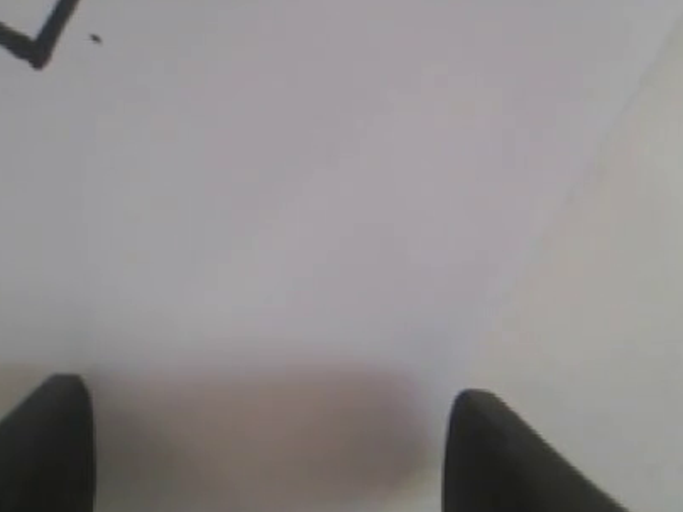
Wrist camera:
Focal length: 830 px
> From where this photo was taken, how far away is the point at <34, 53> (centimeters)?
~13 cm
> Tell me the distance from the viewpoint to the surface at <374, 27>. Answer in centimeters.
~14 cm
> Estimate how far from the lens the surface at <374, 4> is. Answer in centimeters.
~14 cm
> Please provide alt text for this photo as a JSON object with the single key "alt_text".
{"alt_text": "A blurry close-up of a white sheet with part of a black angular line at the top left and two dark gripper fingers at the bottom."}
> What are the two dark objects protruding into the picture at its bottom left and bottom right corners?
Gripper fingers
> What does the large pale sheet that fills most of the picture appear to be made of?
Paper
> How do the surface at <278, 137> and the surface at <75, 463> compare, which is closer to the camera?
The surface at <75, 463>
